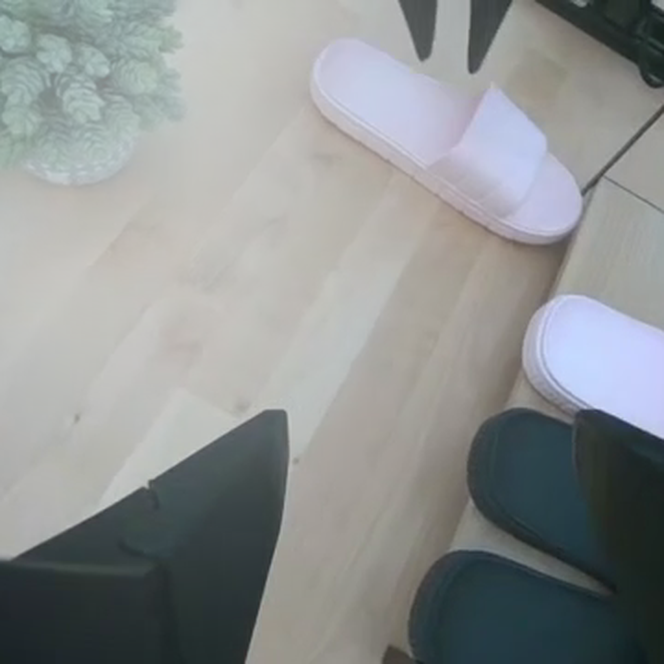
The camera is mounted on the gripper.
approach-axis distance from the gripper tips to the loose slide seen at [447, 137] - 16.6in
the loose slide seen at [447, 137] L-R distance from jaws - Right by 1.6in
